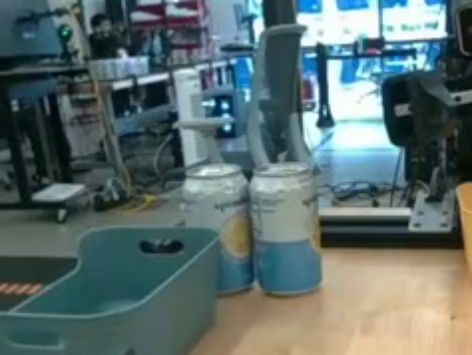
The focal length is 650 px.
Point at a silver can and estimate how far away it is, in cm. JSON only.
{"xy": [214, 198], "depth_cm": 62.0}
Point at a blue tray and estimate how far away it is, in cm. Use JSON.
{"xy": [106, 292], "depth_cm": 60.6}
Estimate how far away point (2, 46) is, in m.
3.90
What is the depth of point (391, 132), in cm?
58.5
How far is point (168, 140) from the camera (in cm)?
464.9
